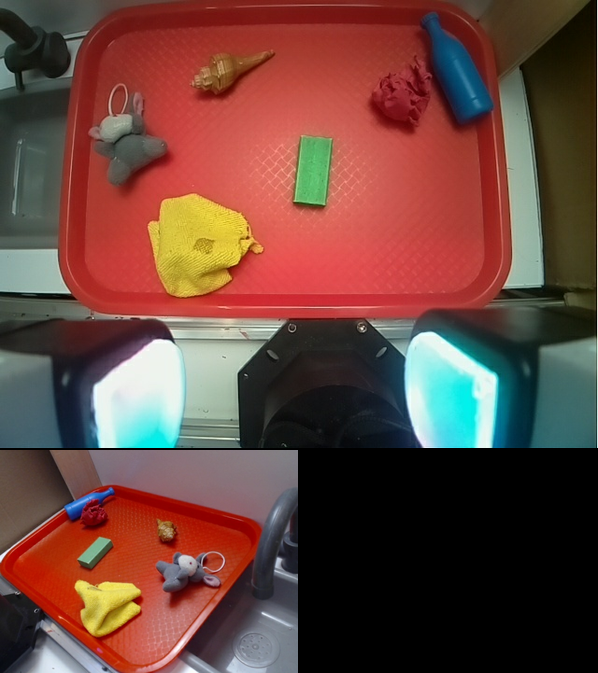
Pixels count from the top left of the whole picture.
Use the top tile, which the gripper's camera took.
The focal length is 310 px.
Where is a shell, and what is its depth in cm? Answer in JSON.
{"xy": [229, 70], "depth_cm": 28.2}
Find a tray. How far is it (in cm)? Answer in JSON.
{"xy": [281, 302], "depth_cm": 27.1}
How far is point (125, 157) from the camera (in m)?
0.273
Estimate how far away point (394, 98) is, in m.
0.261
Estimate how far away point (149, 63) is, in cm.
30.0
